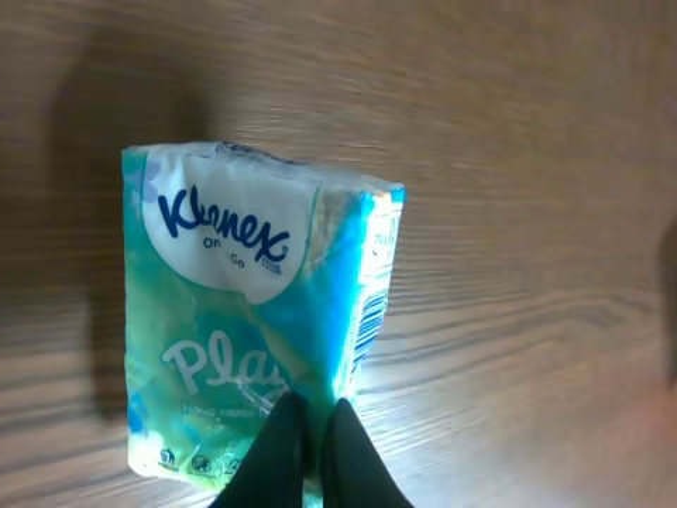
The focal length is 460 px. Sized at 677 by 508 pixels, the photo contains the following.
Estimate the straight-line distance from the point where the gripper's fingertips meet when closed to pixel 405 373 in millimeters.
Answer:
80

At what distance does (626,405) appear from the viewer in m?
0.293

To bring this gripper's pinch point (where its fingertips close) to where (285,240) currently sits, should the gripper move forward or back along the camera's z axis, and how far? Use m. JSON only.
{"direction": "back", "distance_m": 0.017}

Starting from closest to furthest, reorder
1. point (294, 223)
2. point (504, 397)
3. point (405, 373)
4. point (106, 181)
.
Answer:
point (294, 223), point (106, 181), point (405, 373), point (504, 397)

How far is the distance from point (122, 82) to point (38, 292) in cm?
4.9

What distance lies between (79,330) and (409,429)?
124 millimetres

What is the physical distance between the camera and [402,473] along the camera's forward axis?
178 mm

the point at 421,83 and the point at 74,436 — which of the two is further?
the point at 421,83

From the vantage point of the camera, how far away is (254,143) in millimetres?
118

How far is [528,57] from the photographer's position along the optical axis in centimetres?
17.4

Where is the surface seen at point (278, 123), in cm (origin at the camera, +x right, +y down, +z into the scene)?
(-1.6, -3.5, 12.0)

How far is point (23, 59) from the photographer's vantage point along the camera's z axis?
0.086 meters

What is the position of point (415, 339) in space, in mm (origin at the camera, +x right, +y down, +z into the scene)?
(28, 31, 168)

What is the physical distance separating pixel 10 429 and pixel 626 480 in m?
0.366

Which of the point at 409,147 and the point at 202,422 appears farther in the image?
the point at 409,147

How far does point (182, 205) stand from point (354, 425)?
0.162 ft

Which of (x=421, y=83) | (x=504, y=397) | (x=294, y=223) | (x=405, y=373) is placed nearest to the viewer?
(x=294, y=223)

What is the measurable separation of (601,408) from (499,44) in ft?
0.715

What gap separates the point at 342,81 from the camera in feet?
0.424

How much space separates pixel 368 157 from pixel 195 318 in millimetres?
76

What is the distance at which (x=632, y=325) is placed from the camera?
0.273 metres

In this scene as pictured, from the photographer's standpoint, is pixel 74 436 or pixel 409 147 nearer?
pixel 74 436

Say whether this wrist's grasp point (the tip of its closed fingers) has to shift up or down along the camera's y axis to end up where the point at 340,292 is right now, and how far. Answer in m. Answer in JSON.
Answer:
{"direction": "up", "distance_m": 0.028}

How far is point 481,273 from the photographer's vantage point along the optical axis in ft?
0.598

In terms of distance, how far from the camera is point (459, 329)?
0.181 metres

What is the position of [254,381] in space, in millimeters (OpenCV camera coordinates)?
(-16, 25, 88)

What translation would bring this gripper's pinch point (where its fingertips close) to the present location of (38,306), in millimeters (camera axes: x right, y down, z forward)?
(-60, -23, 1)
